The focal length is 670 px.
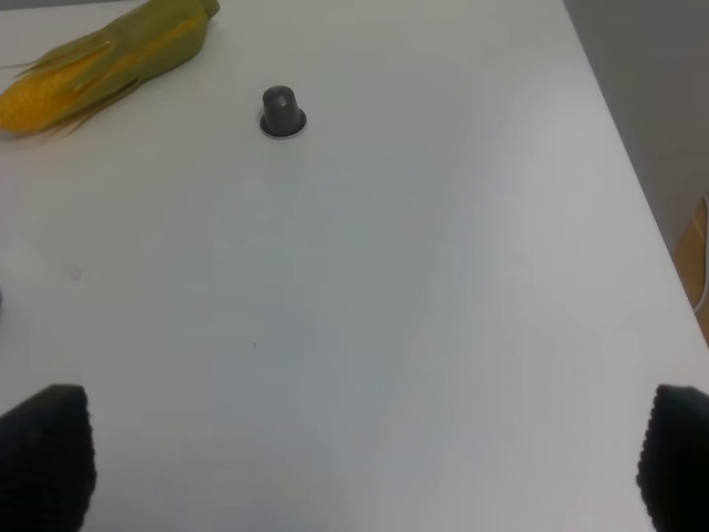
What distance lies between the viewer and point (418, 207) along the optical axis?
0.478 m

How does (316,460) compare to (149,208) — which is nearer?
(316,460)

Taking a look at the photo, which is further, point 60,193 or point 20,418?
point 60,193

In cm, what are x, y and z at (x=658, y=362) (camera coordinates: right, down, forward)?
(17.7, 5.6, 40.0)

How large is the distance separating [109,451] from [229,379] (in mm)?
75

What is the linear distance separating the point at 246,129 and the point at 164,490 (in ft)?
0.929

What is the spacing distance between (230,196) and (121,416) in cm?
17.4

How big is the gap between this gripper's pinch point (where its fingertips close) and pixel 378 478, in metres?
0.256

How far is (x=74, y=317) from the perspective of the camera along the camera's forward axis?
427 mm

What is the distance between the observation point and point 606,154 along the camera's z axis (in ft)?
1.661

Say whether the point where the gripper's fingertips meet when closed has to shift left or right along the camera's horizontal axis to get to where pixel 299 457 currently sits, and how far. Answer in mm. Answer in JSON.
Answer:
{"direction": "left", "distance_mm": 34}

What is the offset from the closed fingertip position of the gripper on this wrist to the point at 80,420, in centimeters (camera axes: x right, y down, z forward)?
(-4.9, -0.4, -0.5)

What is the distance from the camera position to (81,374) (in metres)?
0.403

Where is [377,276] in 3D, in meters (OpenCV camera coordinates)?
(0.013, 0.006, 0.443)

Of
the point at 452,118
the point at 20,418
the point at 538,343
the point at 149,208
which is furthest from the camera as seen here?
the point at 452,118

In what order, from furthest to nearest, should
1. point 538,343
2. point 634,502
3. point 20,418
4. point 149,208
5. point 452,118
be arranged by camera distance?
1. point 452,118
2. point 149,208
3. point 538,343
4. point 634,502
5. point 20,418

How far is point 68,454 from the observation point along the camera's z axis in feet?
0.358

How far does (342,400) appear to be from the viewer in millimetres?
389

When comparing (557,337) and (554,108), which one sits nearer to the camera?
(557,337)

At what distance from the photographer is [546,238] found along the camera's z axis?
18.07 inches

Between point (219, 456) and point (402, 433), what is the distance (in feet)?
0.332

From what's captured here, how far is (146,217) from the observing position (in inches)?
18.75

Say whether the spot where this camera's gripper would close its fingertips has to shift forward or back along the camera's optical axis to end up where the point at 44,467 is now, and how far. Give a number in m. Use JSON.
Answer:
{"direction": "back", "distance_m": 0.018}

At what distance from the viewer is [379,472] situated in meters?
0.364

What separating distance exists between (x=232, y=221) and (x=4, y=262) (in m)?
0.151

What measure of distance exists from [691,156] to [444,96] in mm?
666

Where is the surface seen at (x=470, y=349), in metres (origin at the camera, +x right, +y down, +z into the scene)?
(0.068, 0.050, 0.408)
